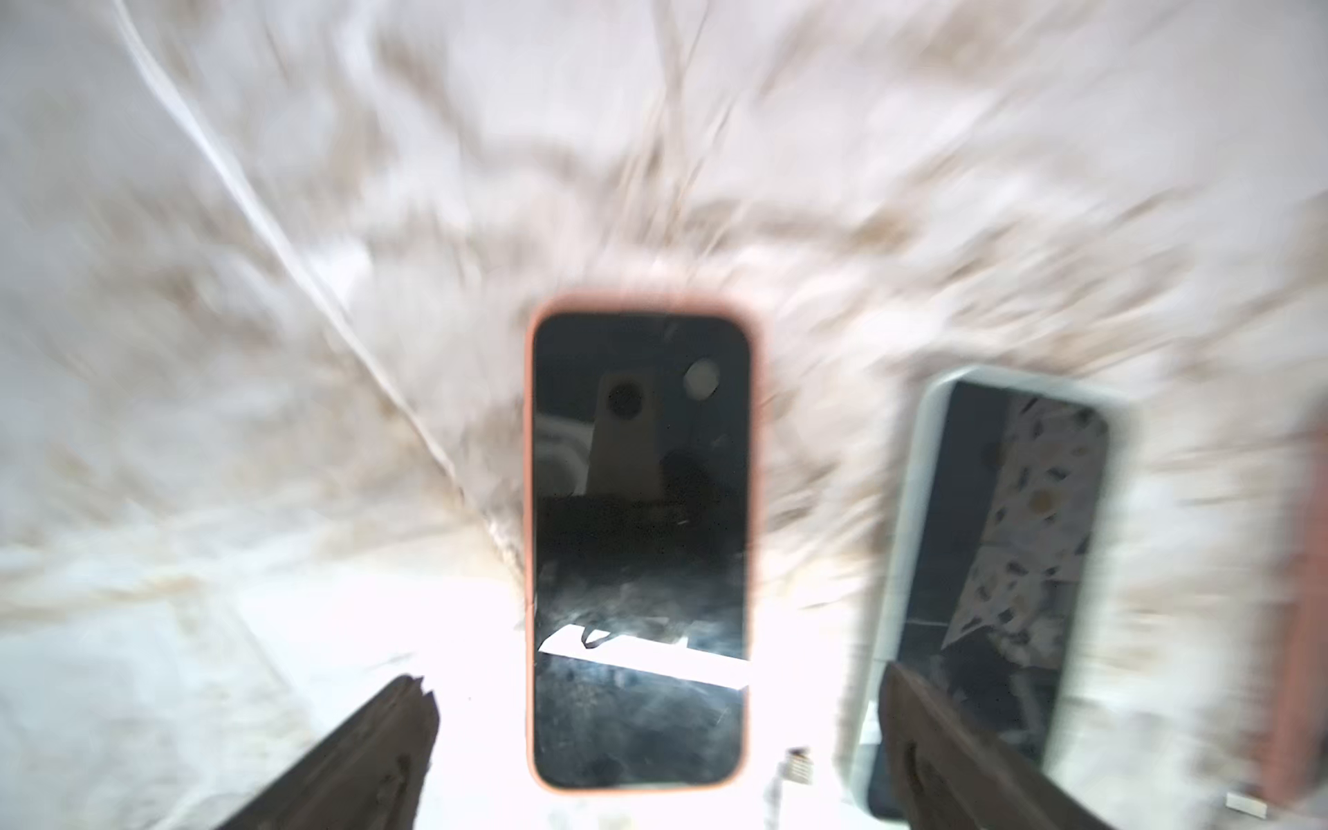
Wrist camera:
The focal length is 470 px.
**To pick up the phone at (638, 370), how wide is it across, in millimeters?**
70mm

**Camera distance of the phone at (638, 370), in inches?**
5.6in

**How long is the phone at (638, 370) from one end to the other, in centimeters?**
14.5cm

